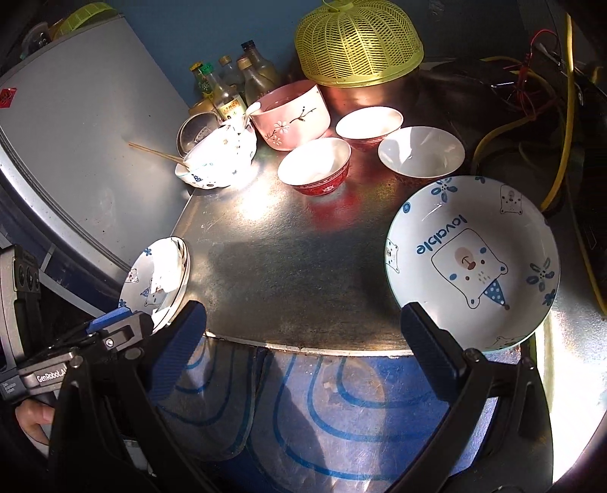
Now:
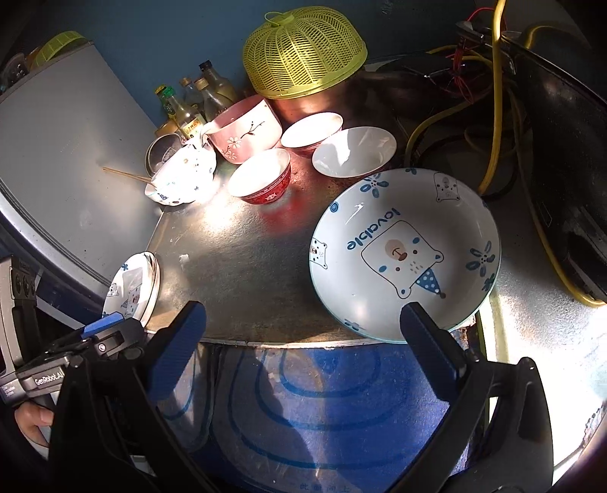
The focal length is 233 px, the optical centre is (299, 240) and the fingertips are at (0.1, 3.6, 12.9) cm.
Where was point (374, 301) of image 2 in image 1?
[445, 310]
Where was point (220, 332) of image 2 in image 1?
[266, 335]
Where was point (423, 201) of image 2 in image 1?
[489, 211]
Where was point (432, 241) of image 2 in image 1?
[497, 252]
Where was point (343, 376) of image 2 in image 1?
[407, 386]
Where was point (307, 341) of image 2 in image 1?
[372, 349]
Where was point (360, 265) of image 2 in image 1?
[430, 271]
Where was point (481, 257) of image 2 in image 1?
[540, 272]
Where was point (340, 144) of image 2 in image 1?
[403, 142]
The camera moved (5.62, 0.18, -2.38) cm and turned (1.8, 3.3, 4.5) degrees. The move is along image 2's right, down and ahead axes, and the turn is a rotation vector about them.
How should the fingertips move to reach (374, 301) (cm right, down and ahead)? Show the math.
Match in image 1: (445, 310)
Lens distortion: too large to triangulate
Depth ≈ 20.0 cm
Right of the camera ≈ 6.8 cm
Down from the camera ≈ 5.6 cm
From the fingertips = (right, down, depth) - fingertips = (6.8, 5.6, 20.0) - (0.1, 3.6, 12.9) = (6.7, 2.0, 7.1) cm
Would the fingertips close on that exact spot? no
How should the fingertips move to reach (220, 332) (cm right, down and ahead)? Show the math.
Match in image 1: (266, 335)
Lens distortion: too large to triangulate
Depth ≈ 26.2 cm
Right of the camera ≈ -9.9 cm
Down from the camera ≈ 11.5 cm
From the fingertips = (right, down, depth) - fingertips = (-9.9, 11.5, 26.2) - (0.1, 3.6, 12.9) = (-10.0, 7.9, 13.3) cm
Would the fingertips close on that exact spot? no
